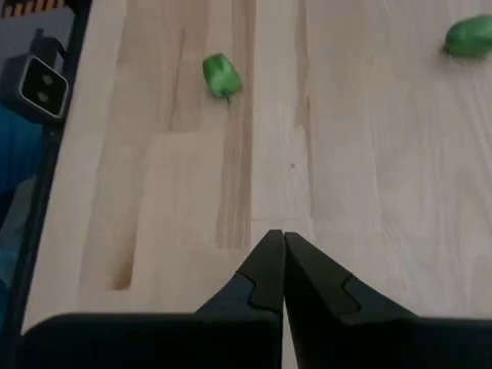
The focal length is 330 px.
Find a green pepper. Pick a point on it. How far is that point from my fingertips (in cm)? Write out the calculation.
Where the fingertips would meet: pixel (287, 244), depth ≈ 10.9 cm
Green pepper: pixel (219, 73), depth ≈ 27.1 cm
Forward = object depth - fingertip depth = 27.1 - 10.9 = 16.2 cm
Right of the fingertips ≈ -3.9 cm
Down from the fingertips ≈ -11.2 cm
Distance = sqrt(forward^2 + right^2 + down^2) = sqrt(16.2^2 + (-3.9)^2 + (-11.2)^2) = 20.1 cm
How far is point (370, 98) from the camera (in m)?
0.264
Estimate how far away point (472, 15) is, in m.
0.268
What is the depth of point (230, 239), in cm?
25.3
